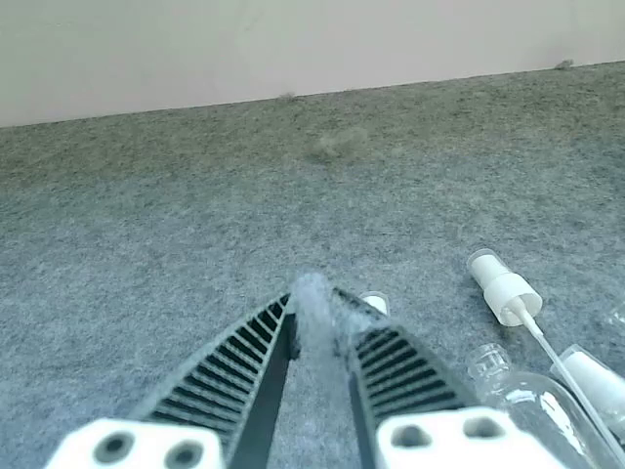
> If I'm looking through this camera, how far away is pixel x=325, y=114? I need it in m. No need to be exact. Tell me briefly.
0.40 m.
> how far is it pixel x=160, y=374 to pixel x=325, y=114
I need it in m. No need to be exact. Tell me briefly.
Roughly 0.27 m.
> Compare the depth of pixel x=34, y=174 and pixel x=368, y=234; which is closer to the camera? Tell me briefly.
Pixel x=368, y=234 is closer to the camera.
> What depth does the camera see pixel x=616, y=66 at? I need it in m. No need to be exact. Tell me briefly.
Pixel x=616, y=66 sits about 0.41 m away.
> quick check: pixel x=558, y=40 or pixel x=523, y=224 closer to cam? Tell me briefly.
Pixel x=523, y=224 is closest.
